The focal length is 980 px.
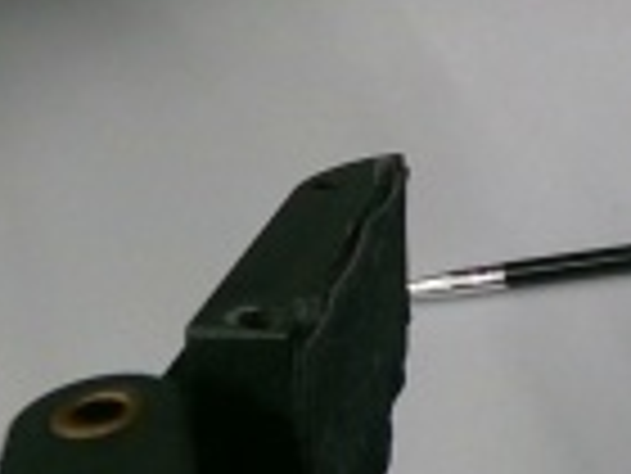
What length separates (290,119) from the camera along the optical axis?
0.288 m

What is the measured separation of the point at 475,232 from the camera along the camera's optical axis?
9.31 inches

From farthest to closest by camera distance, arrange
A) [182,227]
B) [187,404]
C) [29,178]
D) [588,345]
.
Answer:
[29,178] > [182,227] > [588,345] > [187,404]

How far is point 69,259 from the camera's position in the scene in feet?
0.954

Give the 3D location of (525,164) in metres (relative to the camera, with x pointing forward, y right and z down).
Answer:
(0.242, 0.052, -0.018)

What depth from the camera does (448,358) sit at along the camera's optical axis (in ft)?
0.723

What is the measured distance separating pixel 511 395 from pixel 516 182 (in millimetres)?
57

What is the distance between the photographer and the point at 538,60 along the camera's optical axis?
0.260 m

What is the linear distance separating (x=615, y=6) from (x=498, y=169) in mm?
61

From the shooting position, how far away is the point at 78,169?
31.3 cm

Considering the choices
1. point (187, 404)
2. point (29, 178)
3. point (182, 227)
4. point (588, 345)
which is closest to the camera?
point (187, 404)

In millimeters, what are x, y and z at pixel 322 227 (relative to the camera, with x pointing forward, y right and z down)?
(89, 1, -1)

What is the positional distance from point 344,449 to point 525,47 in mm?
203

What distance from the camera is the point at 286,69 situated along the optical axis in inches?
11.88

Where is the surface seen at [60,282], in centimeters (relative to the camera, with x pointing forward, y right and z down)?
(28.7, -6.5, 1.1)

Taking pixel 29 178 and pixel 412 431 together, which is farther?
pixel 29 178

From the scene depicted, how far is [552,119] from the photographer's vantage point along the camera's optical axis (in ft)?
0.809

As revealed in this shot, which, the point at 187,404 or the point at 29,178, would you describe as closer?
the point at 187,404

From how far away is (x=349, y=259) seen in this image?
0.275 ft

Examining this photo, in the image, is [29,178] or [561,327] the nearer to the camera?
[561,327]

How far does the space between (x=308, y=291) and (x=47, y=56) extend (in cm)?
29.8

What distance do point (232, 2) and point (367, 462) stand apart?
265 millimetres

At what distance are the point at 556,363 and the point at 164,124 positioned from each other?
0.498 ft
